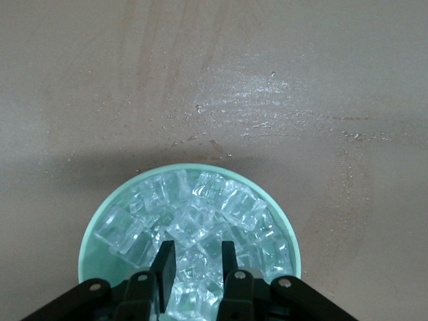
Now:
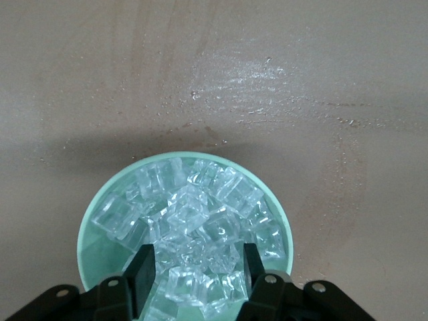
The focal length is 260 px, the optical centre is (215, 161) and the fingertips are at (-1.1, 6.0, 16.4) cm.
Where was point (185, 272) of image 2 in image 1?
[188, 289]
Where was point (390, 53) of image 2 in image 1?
[393, 68]
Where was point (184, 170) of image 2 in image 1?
[189, 183]
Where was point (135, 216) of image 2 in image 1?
[138, 229]
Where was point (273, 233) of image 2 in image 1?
[280, 247]
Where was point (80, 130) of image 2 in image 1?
[85, 142]
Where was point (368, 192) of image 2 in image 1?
[375, 207]
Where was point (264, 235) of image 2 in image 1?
[270, 250]
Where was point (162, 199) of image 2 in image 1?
[166, 212]
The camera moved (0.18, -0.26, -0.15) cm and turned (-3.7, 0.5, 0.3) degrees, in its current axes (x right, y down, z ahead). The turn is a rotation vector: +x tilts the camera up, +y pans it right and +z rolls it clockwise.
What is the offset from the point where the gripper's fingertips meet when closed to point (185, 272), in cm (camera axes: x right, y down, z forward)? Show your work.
Same point in image 1: (188, 289)
Lens distortion: small
With the camera's turn undone = (188, 289) rotated by (3.7, -0.5, -0.3) degrees = (187, 269)
Disparity in y = 269 - 272 = -3 px, too small to triangulate
Depth by eye ~ 17.9 cm
Right of the camera = (x - centre x) * depth / focal length = (185 - 215) * 17.9 / 260 = -2.1 cm
Down from the camera = (y - centre y) * depth / focal length = (272 - 161) * 17.9 / 260 = 7.6 cm
Offset = (right, down, depth) - fingertips = (-2.1, 7.6, 17.9) - (-1.1, 6.0, 16.4) = (-1.0, 1.6, 1.5) cm
Is that point where the fingertips would close? no
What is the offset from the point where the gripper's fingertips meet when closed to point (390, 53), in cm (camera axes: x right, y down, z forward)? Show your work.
Same point in image 1: (393, 68)
Lens distortion: small
With the camera's turn undone = (393, 68) rotated by (3.7, -0.5, -0.3) degrees = (394, 48)
Disparity in y = 48 - 53 = -5 px, too small to triangulate
Depth by eye ~ 19.6 cm
Right of the camera ~ 13.4 cm
Down from the camera ~ -8.2 cm
Offset = (right, down, depth) - fingertips = (13.4, -8.2, 19.6) - (-1.1, 6.0, 16.4) = (14.5, -14.2, 3.2) cm
Is that point where the fingertips would close? no
